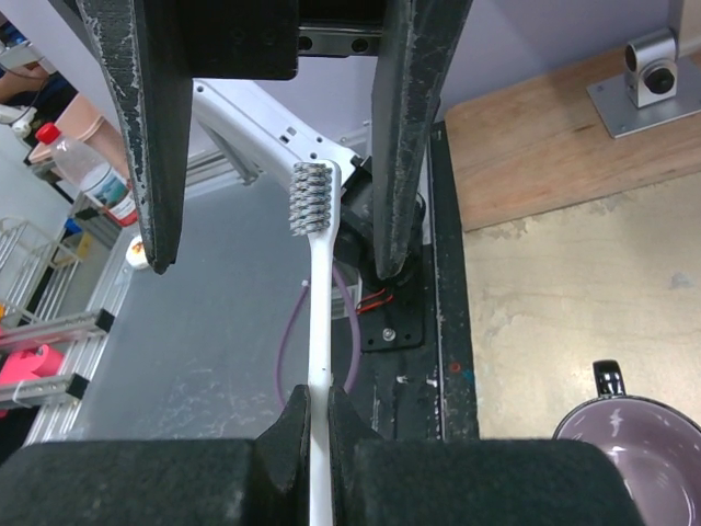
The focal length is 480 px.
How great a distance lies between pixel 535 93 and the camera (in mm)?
616

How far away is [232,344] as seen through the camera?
588 millimetres

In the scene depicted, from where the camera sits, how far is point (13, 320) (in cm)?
225.2

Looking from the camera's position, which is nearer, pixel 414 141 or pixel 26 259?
pixel 414 141

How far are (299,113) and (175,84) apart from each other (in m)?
0.64

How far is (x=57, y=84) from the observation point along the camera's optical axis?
126.9 centimetres

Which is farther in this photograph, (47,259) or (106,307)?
(47,259)

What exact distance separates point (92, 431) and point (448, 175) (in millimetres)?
571

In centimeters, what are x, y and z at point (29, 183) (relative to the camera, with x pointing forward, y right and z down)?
(253.5, -178.0, -44.0)

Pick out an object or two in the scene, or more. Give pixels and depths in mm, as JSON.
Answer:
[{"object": "pale white toothbrush", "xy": [317, 296], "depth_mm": 145}]

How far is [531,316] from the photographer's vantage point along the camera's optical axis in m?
0.46

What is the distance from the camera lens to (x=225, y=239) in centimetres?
72.8

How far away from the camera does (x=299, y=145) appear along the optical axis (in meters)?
0.43

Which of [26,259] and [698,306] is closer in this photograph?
[698,306]

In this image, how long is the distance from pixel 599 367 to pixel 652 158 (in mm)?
271

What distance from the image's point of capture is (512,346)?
1.461 feet

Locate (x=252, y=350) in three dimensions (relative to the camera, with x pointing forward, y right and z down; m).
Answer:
(0.570, -0.119, 0.105)

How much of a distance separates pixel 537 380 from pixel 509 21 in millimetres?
444
